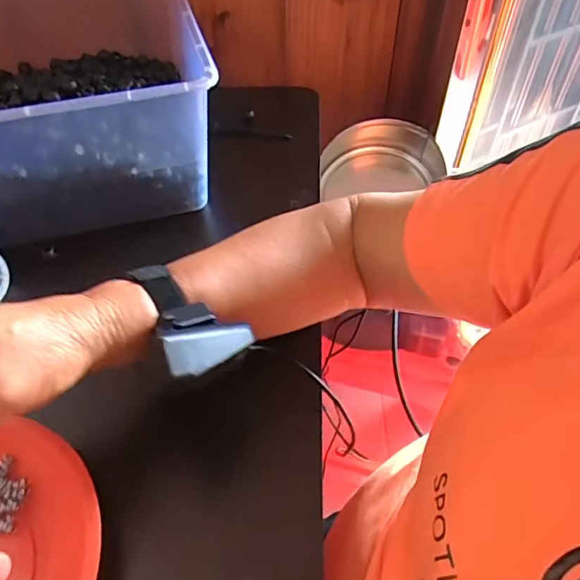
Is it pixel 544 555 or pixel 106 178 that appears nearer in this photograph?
pixel 544 555

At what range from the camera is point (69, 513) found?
0.989 ft

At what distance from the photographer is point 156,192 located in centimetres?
47.9

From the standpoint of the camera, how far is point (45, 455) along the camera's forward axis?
322 millimetres

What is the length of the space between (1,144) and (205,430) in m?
0.298

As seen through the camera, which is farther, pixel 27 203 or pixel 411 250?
pixel 27 203

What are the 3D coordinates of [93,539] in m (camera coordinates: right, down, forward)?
(-0.116, 0.146, 0.291)

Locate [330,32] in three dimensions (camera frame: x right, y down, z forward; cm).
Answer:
(6.1, -39.8, 76.6)

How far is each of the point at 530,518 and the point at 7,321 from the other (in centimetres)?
25.8

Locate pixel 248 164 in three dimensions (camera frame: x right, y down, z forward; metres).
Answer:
(-0.050, -0.152, 0.596)

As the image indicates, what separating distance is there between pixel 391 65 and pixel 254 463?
84.3cm

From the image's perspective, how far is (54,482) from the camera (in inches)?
12.35

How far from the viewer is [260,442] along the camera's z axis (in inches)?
15.46

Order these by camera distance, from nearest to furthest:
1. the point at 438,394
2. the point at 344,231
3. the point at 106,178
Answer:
the point at 344,231
the point at 106,178
the point at 438,394

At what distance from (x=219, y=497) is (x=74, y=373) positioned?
6.76 inches

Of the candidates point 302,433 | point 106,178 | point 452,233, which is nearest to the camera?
point 452,233

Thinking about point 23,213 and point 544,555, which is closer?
point 544,555

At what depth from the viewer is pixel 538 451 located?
0.215 meters

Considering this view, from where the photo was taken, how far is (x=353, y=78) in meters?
0.930

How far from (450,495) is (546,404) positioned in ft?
0.210

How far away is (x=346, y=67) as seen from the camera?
0.880 m

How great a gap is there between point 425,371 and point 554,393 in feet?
1.698

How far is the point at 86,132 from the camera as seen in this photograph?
446mm
